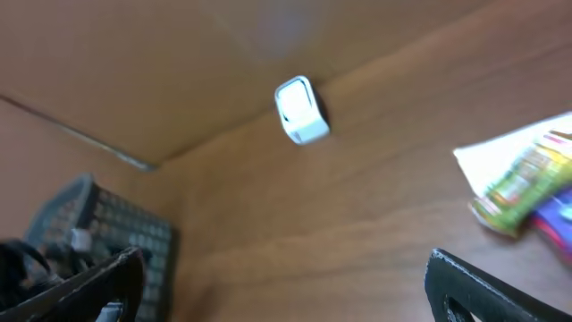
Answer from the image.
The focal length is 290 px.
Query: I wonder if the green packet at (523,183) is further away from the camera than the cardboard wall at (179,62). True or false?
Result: false
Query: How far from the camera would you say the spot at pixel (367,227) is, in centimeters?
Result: The depth is 49.9 cm.
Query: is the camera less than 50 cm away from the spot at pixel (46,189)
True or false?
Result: false
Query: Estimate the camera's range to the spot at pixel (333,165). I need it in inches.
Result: The spot at pixel (333,165) sits about 23.7 in away.
